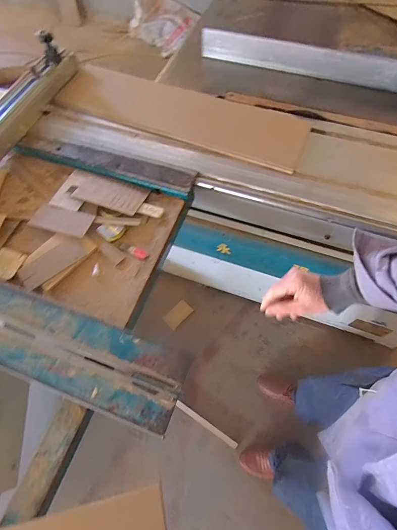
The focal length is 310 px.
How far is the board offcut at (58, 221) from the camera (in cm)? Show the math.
Endpoints: (34, 214), (89, 227)
True size: about 14.1 cm
Apparent size = sqrt((89 - 34)^2 + (227 - 214)^2) = 57 px
Distance = focal length * true size / apparent size = 310 * 14.1 / 57 = 76.7 cm
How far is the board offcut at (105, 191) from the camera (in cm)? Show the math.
Endpoints: (69, 178), (144, 201)
True size: about 20.3 cm
Apparent size = sqrt((144 - 69)^2 + (201 - 178)^2) = 78 px
Distance = focal length * true size / apparent size = 310 * 20.3 / 78 = 80.7 cm
